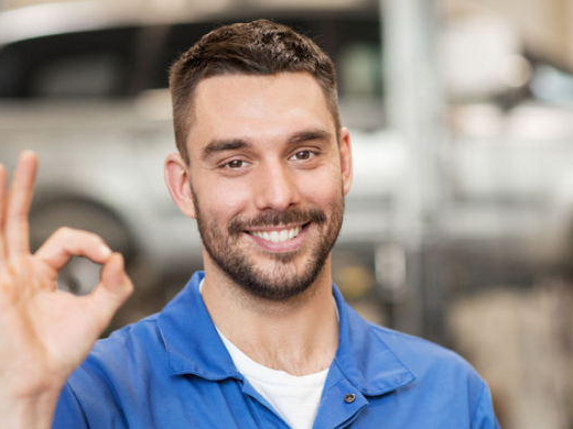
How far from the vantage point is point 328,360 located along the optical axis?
3.87 feet

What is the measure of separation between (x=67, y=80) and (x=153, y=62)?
0.36 metres

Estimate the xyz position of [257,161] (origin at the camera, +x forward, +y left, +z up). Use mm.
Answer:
(1092, 34, 62)

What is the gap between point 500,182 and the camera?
145 inches

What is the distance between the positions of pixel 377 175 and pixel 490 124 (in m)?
0.48

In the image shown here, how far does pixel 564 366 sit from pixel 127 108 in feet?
6.69

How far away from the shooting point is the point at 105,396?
1.04 m

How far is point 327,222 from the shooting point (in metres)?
1.11

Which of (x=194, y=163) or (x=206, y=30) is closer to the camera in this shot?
(x=194, y=163)

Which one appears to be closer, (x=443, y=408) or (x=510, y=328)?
(x=443, y=408)

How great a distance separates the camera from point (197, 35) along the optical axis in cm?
354

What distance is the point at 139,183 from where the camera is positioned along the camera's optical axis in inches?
143

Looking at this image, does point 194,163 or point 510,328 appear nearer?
point 194,163

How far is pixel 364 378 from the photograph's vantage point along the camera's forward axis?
1.14m

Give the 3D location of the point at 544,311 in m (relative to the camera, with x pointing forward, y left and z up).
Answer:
(3.87, -1.04, -0.39)

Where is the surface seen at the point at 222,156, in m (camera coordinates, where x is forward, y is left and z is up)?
(1.09, 0.07, 0.07)

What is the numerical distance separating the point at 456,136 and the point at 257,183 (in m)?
2.53

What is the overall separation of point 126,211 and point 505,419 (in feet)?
5.53

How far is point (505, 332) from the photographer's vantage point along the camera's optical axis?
12.6 ft

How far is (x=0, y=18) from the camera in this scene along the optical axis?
3.80 m

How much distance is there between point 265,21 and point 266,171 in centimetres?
20
